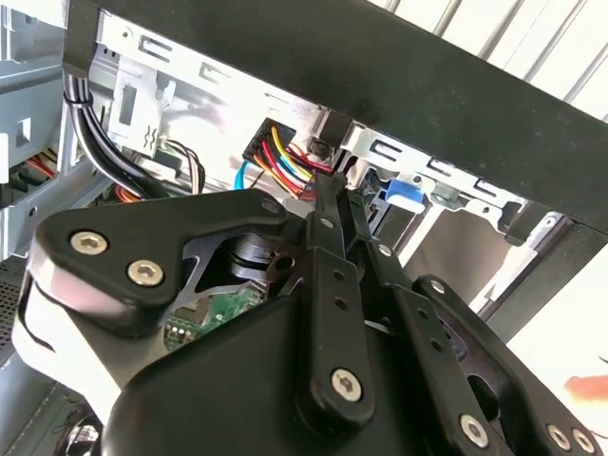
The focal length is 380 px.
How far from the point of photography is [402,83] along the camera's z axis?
5.10 inches

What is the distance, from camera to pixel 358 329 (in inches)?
3.08

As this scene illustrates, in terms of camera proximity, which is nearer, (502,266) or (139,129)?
(502,266)

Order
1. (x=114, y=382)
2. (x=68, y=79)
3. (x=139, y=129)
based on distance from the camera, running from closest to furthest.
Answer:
(x=114, y=382)
(x=68, y=79)
(x=139, y=129)

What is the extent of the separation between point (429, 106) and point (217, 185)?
0.798ft

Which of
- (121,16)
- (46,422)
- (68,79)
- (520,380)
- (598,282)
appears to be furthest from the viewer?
(598,282)

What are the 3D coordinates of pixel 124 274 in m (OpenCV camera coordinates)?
(-0.033, 0.009, 0.069)

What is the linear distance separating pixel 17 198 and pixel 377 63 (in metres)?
0.185

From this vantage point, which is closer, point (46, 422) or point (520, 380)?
point (520, 380)

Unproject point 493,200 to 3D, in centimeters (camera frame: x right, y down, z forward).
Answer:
(8.0, -1.0, 15.6)

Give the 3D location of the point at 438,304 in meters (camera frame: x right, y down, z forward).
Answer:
(0.040, 0.023, 0.111)

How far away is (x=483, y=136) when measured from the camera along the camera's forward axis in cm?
13.7

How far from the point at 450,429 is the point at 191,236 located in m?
0.065

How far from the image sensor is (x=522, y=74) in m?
0.288

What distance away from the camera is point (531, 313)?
0.582 ft

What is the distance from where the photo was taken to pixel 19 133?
24.1cm

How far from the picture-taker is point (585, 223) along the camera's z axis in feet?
0.502

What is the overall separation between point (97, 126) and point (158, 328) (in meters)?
0.153

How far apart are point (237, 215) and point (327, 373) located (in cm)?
5.3

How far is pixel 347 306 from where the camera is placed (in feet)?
0.273

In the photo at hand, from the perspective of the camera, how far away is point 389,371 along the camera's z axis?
3.15 inches

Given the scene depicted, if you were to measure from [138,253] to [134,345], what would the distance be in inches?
0.70

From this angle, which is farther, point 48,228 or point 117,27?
point 117,27
